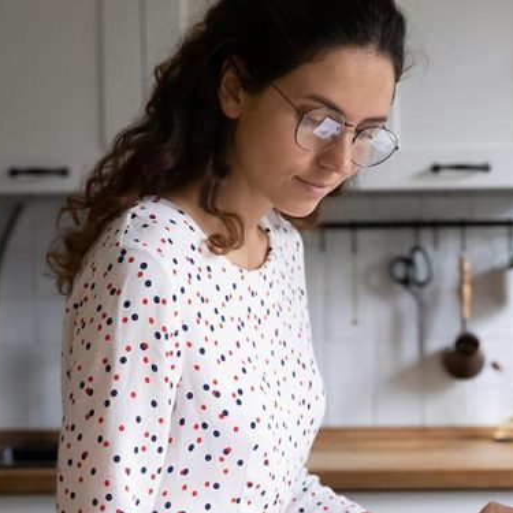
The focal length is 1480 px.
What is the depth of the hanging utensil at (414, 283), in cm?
370.3
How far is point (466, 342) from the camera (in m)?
3.648
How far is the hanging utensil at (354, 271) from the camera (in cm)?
371.3
